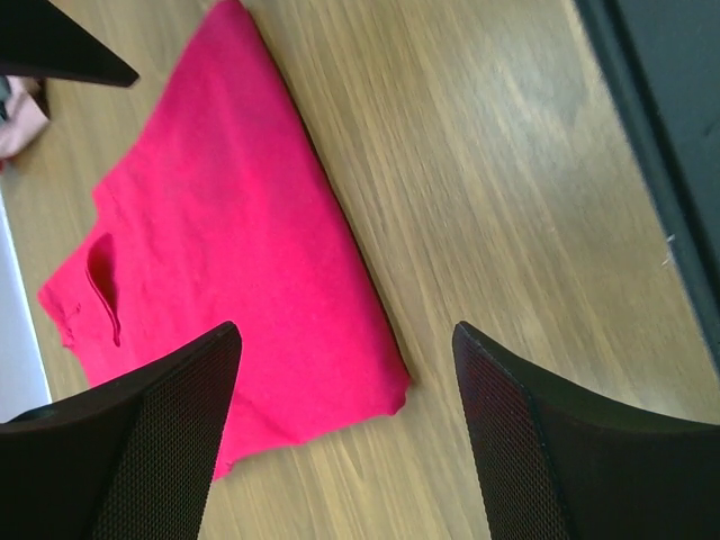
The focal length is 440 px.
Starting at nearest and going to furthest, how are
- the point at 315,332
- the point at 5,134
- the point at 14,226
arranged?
the point at 315,332, the point at 5,134, the point at 14,226

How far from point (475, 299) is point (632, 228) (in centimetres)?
6.9

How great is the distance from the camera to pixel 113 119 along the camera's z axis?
387mm

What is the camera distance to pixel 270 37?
0.259 metres

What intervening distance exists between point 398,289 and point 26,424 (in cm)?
17.4

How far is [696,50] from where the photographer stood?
14.3cm

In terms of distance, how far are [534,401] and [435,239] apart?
0.134 metres

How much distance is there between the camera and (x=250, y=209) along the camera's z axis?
0.272 meters

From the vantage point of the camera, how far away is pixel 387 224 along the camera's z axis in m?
0.224

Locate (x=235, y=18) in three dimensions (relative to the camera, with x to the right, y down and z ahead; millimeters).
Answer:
(-75, -151, 256)

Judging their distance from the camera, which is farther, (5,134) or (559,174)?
(5,134)

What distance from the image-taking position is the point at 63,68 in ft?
0.739

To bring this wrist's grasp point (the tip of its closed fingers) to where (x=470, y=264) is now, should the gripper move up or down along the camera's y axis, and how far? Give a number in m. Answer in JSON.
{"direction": "up", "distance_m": 0.023}

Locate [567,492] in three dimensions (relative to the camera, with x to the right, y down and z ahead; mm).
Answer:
(31, 33, 67)

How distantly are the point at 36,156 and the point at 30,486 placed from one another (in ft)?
1.934

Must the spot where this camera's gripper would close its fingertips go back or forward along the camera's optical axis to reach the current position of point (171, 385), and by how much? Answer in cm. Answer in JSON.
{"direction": "back", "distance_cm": 5.3}

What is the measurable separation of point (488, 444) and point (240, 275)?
8.34 inches

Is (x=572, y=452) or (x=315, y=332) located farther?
(x=315, y=332)

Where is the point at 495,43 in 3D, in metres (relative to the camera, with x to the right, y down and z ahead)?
(0.055, -0.096, 0.181)

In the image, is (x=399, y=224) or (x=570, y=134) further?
(x=399, y=224)

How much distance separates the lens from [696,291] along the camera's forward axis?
0.493 feet

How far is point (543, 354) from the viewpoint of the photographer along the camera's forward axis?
184 millimetres

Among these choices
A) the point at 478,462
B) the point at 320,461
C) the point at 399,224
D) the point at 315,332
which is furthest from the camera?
the point at 320,461

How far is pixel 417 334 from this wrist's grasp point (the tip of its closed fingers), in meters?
0.080

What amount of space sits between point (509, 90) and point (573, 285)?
0.274ft

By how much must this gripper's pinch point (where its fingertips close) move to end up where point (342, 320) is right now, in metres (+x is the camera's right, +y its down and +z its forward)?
(-0.004, 0.005, 0.086)

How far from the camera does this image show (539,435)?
0.077 meters
